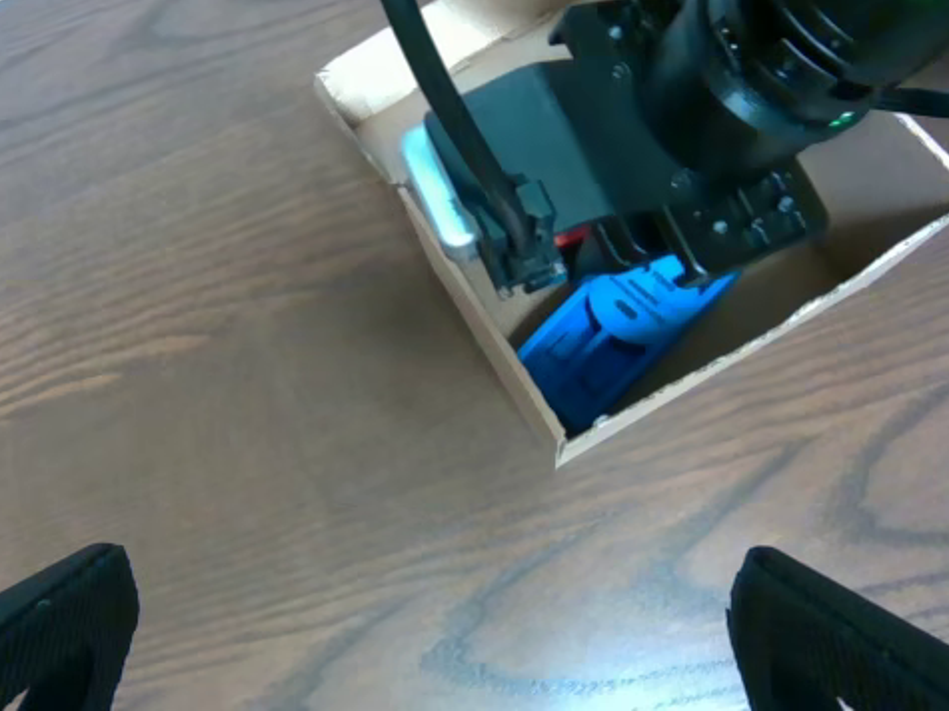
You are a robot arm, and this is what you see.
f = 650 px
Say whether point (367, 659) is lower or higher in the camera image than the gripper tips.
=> Point (367, 659) is lower in the camera image.
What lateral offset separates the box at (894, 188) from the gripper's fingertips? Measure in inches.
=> Around 8.0 inches to the right.
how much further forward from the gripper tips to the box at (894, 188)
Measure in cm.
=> 21.0 centimetres in the pointing direction.
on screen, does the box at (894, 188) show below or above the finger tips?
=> The box at (894, 188) appears above the finger tips in the image.
